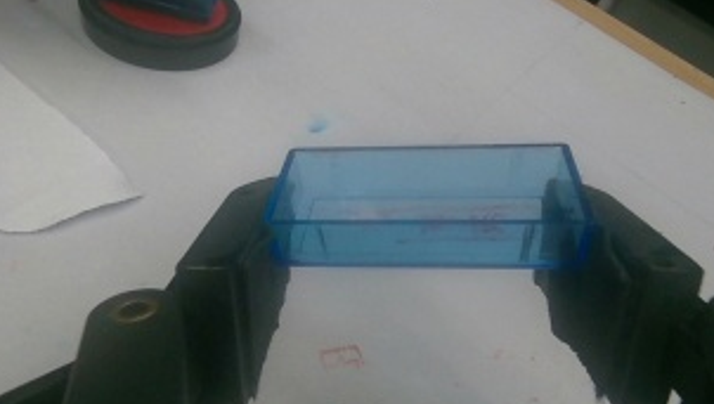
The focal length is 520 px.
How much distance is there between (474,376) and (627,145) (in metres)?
0.191

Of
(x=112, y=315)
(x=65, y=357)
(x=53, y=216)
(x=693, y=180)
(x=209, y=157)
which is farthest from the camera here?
(x=693, y=180)

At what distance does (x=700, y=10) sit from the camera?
1338 mm

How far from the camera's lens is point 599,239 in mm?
81

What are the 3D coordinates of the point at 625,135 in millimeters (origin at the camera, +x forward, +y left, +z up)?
(295, -157, 39)

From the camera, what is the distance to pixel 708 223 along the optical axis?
0.856 feet

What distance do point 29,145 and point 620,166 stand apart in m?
0.273

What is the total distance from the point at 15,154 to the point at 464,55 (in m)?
0.230

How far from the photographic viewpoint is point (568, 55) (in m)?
0.341

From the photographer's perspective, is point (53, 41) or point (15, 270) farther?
point (53, 41)

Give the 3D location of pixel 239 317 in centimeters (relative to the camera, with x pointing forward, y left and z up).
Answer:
(7.6, 1.7, -1.7)

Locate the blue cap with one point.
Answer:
[429, 206]

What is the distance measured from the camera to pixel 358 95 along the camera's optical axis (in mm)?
250

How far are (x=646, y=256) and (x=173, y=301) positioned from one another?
67 mm

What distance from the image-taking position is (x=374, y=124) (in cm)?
24.0

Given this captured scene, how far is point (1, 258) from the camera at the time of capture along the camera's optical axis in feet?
0.502

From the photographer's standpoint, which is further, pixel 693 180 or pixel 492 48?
pixel 492 48

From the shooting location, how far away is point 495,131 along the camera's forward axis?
0.860 feet
